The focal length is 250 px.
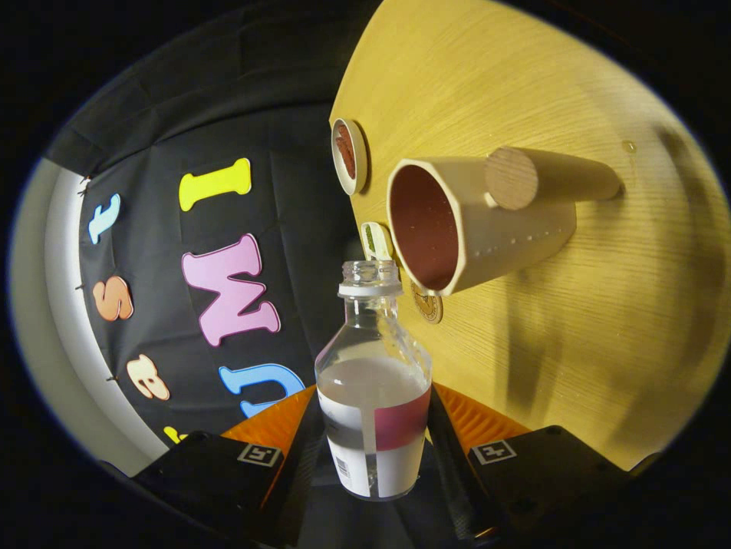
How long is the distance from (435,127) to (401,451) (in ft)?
1.278

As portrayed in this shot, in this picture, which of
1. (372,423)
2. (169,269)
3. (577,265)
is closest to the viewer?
(372,423)

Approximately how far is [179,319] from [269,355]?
36.2cm

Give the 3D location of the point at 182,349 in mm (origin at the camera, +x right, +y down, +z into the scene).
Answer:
(-649, 291, 673)

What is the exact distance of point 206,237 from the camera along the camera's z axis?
0.709 metres

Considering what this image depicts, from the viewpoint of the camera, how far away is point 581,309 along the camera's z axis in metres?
0.146

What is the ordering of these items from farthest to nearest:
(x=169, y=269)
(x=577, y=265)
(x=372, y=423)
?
(x=169, y=269)
(x=577, y=265)
(x=372, y=423)

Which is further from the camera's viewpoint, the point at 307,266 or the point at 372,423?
the point at 307,266

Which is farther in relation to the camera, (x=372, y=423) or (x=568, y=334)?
(x=568, y=334)

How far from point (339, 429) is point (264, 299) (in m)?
0.704

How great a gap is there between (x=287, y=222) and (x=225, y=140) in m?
0.502

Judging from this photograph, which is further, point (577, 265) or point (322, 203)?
point (322, 203)

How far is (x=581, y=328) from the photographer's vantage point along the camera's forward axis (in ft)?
0.485

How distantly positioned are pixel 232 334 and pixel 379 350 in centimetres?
76.7

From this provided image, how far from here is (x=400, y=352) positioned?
0.110 m

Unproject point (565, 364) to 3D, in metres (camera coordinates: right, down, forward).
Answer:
(0.187, 0.095, 0.165)

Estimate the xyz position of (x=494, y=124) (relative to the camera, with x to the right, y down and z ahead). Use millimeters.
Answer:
(127, -178, 186)

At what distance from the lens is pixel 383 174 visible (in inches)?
17.93

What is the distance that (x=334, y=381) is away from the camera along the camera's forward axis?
0.344 ft

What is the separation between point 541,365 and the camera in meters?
0.195

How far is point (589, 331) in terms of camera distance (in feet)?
0.455

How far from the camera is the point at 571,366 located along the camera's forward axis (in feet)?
0.521

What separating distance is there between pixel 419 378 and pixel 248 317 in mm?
742
